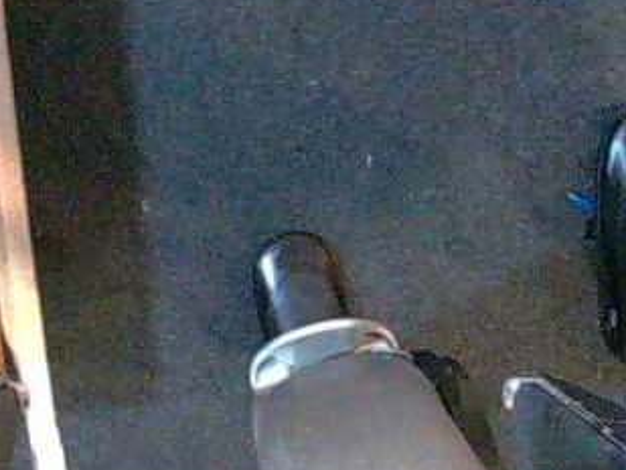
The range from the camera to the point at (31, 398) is 65 centimetres.
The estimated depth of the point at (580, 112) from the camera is 64 centimetres.
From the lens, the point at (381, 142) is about 63 centimetres away.
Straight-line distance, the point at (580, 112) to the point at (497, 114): 6 centimetres.
